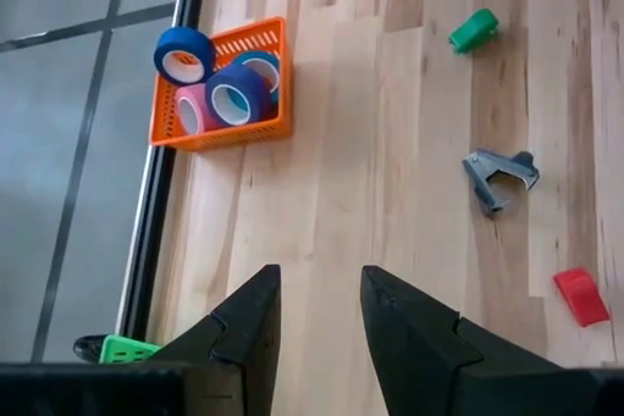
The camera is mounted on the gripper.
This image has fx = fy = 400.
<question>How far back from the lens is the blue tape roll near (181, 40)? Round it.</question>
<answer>39 cm.</answer>
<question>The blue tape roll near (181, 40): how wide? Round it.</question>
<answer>6 cm.</answer>
